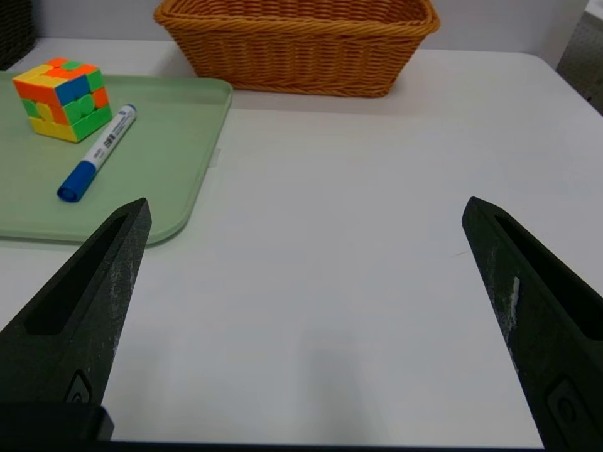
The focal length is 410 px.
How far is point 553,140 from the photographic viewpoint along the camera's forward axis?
0.417 m

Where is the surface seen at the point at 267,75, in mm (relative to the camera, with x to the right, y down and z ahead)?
(-39, -168, 455)

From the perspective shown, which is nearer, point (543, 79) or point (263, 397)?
point (263, 397)

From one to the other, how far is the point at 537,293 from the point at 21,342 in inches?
3.83

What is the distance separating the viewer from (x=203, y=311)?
0.246 m

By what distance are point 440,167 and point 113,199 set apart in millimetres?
280

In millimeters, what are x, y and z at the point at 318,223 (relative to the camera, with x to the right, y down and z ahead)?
(12, -2, 309)

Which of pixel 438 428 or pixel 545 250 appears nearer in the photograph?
pixel 545 250

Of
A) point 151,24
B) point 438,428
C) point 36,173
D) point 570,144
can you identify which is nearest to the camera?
point 438,428

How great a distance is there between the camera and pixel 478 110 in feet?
1.495

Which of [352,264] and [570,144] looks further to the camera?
[570,144]

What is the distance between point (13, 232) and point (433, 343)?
0.953ft

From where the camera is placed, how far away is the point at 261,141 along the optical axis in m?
0.389

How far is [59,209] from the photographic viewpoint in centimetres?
30.2

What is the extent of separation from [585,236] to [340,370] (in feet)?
0.722

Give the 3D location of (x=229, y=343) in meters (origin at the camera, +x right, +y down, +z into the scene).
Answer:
(-0.042, 0.067, 0.232)

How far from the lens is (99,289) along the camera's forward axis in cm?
7.9

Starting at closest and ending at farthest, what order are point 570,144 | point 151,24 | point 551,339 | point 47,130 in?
point 551,339
point 47,130
point 570,144
point 151,24

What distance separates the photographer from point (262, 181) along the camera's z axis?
0.344 metres

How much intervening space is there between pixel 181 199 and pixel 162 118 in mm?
135

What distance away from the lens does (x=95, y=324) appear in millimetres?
77

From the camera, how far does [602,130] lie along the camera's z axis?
43.4 cm

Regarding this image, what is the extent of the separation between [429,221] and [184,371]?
20.6cm
